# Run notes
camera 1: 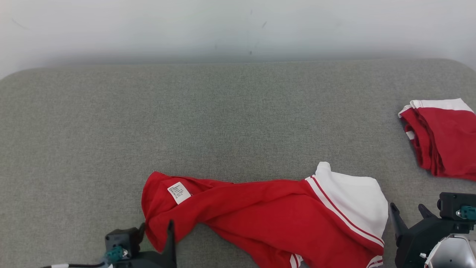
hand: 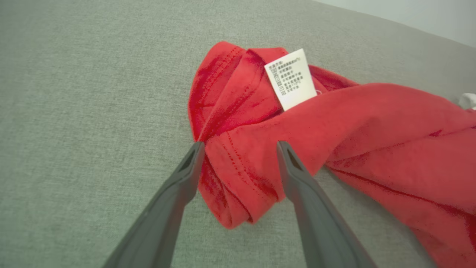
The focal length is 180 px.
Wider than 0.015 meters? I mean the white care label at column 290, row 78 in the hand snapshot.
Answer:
yes
